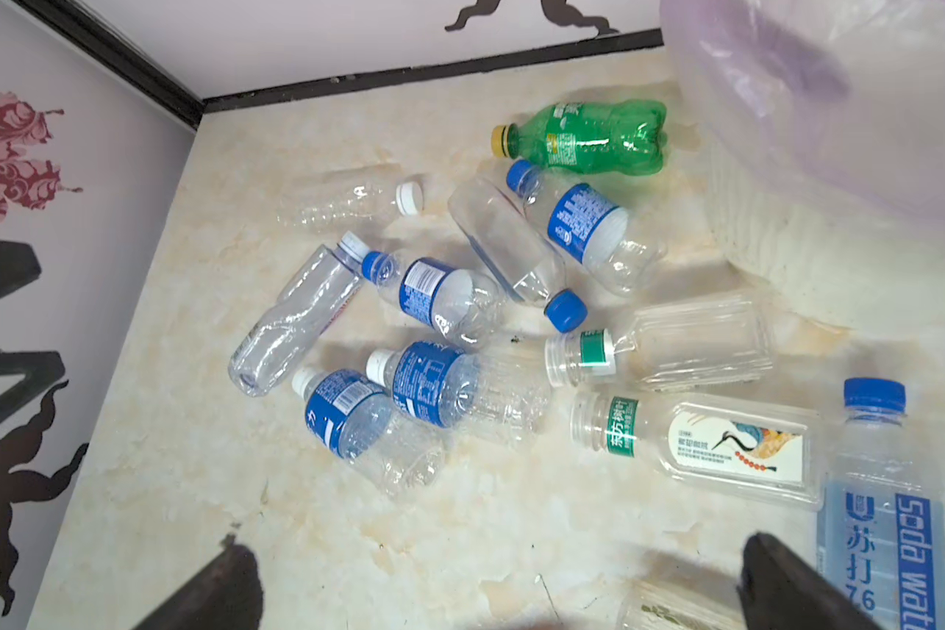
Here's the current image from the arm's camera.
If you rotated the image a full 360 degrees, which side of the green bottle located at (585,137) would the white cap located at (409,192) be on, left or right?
left
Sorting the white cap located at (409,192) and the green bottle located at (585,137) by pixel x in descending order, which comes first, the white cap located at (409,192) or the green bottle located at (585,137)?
the green bottle
